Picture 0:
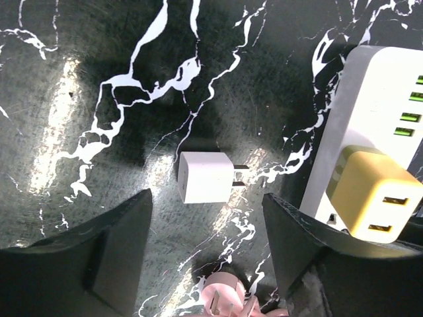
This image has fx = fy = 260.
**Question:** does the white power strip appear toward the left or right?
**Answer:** right

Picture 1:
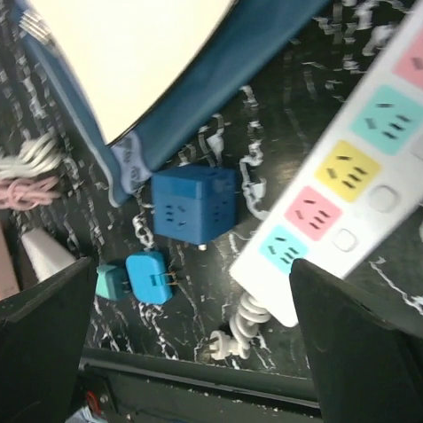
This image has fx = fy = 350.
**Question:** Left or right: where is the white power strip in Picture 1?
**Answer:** right

